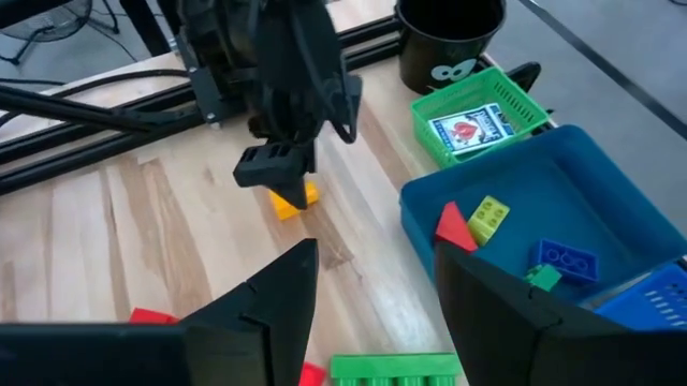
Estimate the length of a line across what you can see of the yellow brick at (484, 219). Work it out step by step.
Actual size ≈ 3.1 cm
Edges: (475, 212), (496, 228)
Size in pixels = √((496 - 475)² + (228 - 212)²) = 26 px
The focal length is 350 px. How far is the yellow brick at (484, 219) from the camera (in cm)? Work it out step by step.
Distance from the camera = focal length × actual size / size in pixels = 350 × 3.1 / 26 = 41.7 cm
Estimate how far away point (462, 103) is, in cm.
51.4
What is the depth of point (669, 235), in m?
0.369
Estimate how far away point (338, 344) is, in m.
0.378
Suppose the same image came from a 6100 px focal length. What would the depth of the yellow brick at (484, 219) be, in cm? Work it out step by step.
Distance from the camera = focal length × actual size / size in pixels = 6100 × 3.1 / 26 = 727.3 cm
